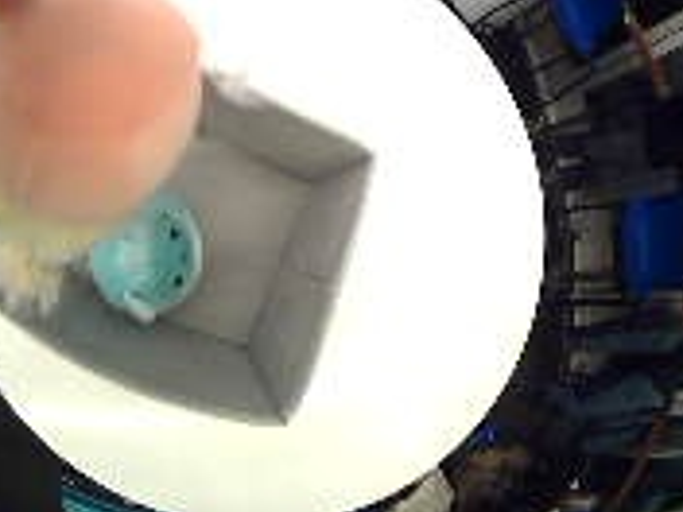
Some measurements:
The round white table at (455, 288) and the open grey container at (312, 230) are 309 millimeters apart.
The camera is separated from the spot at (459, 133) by 489 millimeters.
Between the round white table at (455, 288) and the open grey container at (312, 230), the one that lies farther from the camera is the round white table.
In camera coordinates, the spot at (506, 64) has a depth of 1834 millimeters.
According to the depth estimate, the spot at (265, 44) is 322 millimeters from the camera.
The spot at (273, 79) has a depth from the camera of 333 millimeters.
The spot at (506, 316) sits 560 millimeters from the camera.
